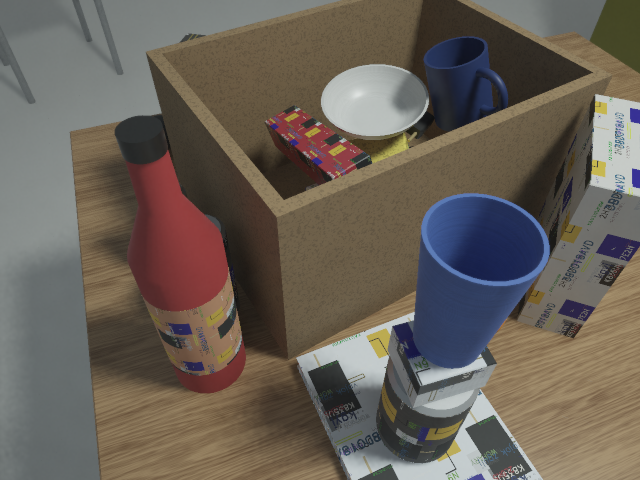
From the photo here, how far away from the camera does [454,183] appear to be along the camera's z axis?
497mm

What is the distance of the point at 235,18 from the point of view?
8.578 feet

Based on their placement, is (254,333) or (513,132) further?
(254,333)

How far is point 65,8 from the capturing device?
2.680m

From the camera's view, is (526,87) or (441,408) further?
(526,87)

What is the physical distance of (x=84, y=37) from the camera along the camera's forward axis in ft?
8.088

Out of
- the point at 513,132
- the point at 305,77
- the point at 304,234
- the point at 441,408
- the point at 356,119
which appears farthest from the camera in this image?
the point at 305,77

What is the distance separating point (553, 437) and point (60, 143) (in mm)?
1935

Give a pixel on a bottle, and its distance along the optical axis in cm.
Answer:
(180, 265), 38.0 cm

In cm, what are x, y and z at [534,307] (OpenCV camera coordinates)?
(23.6, 7.4, 55.7)

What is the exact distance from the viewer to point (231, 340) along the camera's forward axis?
0.482 meters

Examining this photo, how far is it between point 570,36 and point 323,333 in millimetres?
894

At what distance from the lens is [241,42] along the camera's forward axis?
59.5 cm

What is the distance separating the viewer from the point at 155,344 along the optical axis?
56.0 centimetres

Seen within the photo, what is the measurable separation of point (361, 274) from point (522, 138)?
213mm

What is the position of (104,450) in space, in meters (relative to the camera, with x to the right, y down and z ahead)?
(-0.206, 0.201, 0.483)

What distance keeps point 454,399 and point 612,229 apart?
215 mm

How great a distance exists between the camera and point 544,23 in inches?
102.34
